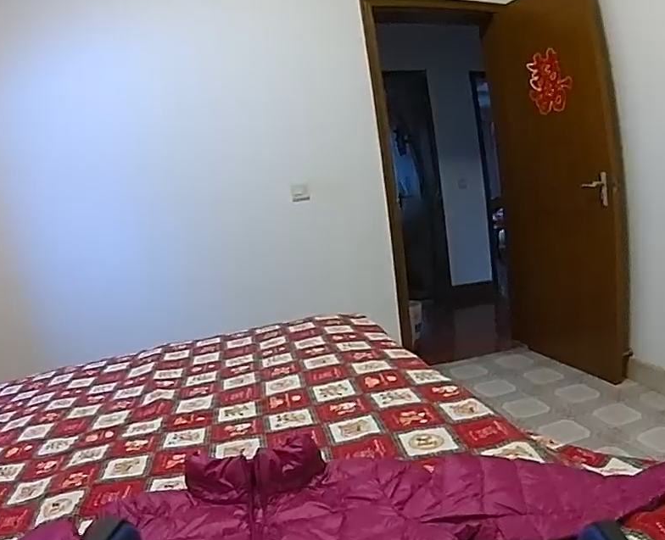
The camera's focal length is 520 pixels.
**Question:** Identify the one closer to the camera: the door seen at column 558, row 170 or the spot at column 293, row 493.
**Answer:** the spot at column 293, row 493

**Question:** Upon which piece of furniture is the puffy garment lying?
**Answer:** On the bed

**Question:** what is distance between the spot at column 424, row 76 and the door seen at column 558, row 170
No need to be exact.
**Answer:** Just about 225 centimetres.

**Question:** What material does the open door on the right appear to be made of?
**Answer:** Brown wood

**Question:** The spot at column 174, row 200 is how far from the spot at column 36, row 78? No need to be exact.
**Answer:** I get 100 centimetres.

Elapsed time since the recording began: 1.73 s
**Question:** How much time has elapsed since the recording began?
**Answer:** The elapsed time since the recording began is 1.73 s.

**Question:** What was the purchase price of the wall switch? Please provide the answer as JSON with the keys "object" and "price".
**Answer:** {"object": "wall switch", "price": "cannot be determined from the photo"}

